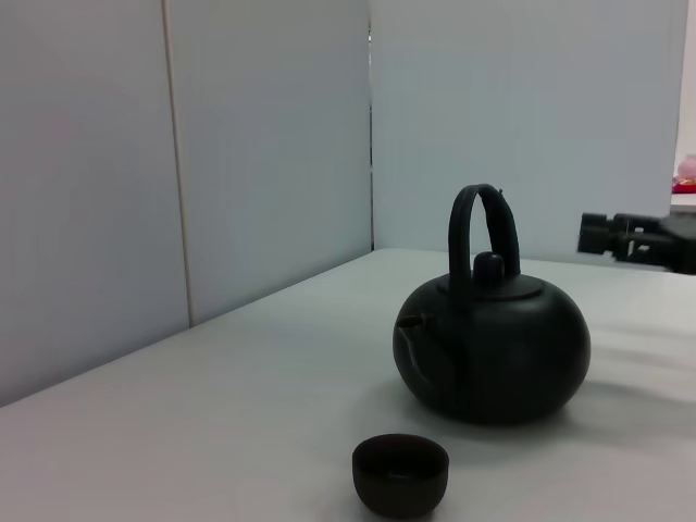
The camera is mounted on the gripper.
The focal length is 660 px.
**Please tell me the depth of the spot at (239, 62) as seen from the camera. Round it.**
I'd say 0.70 m.

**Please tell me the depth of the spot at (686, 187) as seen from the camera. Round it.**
I'd say 1.81 m.

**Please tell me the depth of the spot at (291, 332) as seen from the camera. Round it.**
I'd say 0.65 m.

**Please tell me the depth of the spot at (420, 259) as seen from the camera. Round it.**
I'd say 0.94 m.

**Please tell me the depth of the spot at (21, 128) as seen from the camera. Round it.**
I'd say 0.50 m.

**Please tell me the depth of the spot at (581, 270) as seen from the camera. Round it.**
I'd say 0.84 m.

